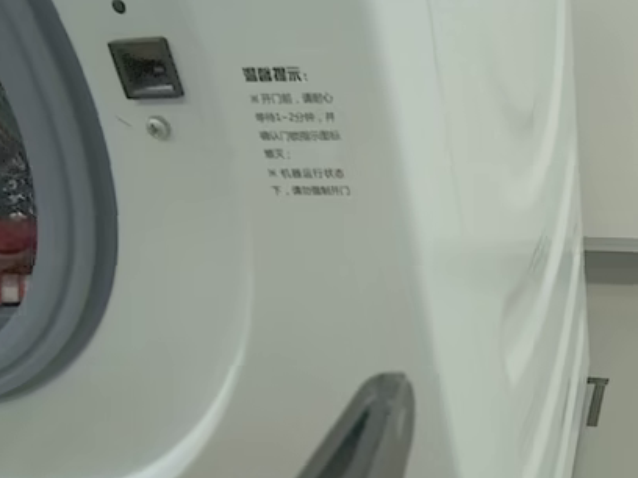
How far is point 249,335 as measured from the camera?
1.097 ft

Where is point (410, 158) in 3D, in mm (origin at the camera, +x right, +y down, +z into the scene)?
(32, -29, 281)

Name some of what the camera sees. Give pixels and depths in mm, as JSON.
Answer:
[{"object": "small dark latch socket", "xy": [147, 66], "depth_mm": 313}]

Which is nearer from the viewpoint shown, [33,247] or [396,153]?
[396,153]

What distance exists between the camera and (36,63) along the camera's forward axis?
12.82 inches

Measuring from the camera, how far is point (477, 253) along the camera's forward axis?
365 millimetres

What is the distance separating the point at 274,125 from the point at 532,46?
0.28 m

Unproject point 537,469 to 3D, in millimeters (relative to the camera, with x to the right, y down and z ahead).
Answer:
(147, 158, 508)

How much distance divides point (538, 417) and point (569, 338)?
16.7 cm

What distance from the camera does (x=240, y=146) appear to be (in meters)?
0.29

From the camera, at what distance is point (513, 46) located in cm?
44.6

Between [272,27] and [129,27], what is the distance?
6.4 cm

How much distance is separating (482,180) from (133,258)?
157mm

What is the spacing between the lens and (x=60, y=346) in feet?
1.30

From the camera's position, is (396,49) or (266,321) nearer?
(396,49)

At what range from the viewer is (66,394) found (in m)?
0.42

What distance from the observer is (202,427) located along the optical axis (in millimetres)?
381

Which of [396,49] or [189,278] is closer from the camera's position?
[396,49]
